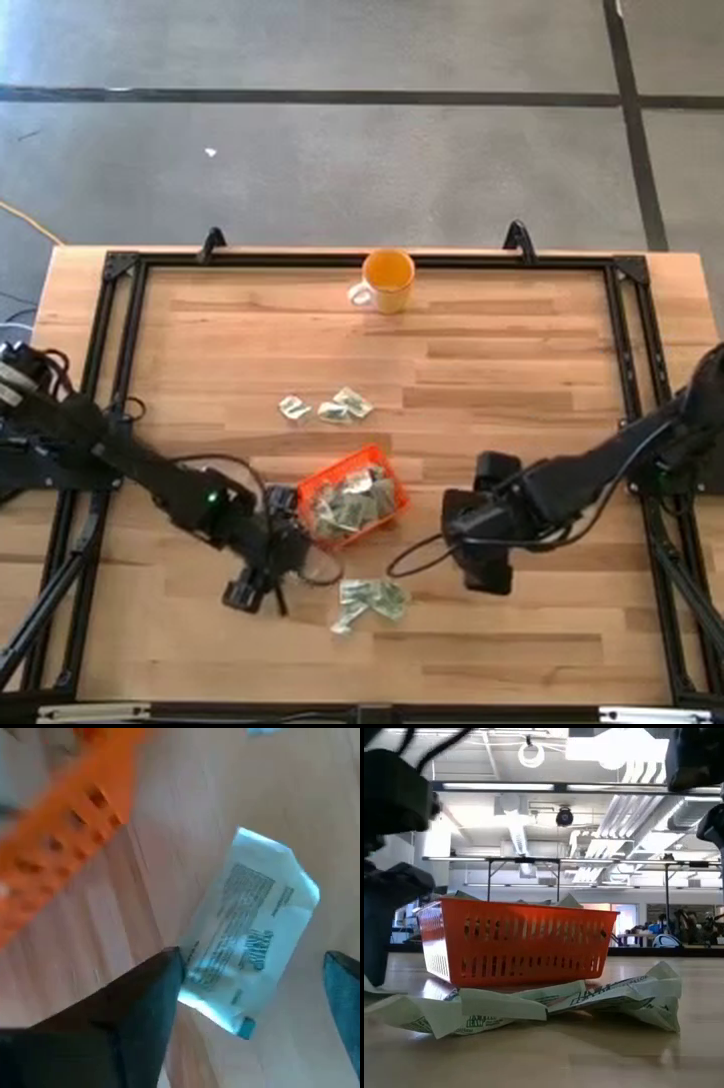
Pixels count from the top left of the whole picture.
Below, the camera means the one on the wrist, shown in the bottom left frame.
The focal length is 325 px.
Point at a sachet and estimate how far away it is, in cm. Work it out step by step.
Location: (245, 928)
Endpoints: (201, 1013), (287, 846)
Span in the image = √((287 - 201)² + (1013 - 846)²) = 188 px
True span ≈ 5.7 cm
Depth = focal length × true span / span in the image = 325 × 5.7 / 188 = 9.9 cm
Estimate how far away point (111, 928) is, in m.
0.098
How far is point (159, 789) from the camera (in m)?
0.100
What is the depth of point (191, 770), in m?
0.101
